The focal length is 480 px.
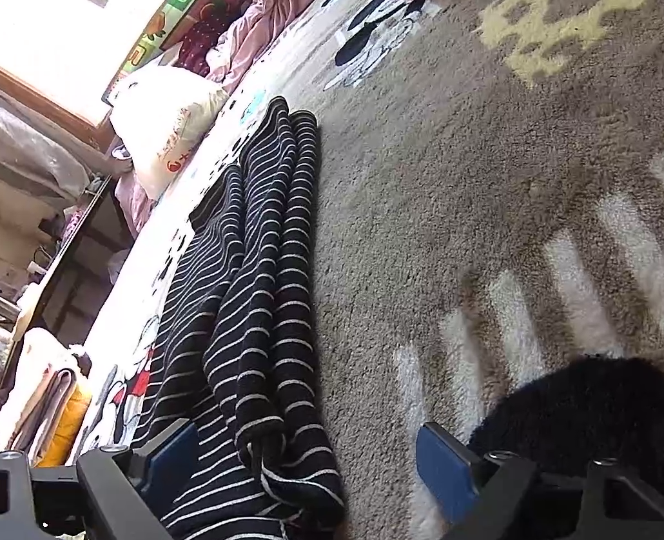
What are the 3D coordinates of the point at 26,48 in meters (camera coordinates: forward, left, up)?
(1.676, 1.347, 1.044)

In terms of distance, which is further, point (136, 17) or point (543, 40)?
point (136, 17)

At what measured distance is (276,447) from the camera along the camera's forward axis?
17.9 cm

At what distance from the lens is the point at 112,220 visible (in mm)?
2185

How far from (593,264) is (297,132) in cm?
31.0

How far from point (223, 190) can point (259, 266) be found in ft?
0.743

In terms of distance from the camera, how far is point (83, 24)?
167.0 centimetres

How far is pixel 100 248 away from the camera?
2274 mm

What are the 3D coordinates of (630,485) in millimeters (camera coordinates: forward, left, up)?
(69, -56, -38)

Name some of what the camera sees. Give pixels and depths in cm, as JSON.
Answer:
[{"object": "white pillow", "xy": [165, 126], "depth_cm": 125.3}, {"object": "blanket", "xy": [539, 216], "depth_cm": 15.6}]

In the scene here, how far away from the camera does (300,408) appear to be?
191 mm

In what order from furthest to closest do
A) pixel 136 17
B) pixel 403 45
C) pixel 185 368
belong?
pixel 136 17 → pixel 403 45 → pixel 185 368

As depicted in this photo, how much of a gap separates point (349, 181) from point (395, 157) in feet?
0.150

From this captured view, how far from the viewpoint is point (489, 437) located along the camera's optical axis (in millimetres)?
131

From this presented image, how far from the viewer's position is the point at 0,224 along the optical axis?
2.145 meters

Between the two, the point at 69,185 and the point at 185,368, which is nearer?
the point at 185,368

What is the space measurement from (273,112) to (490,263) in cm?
30.7

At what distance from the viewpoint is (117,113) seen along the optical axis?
1.369 metres
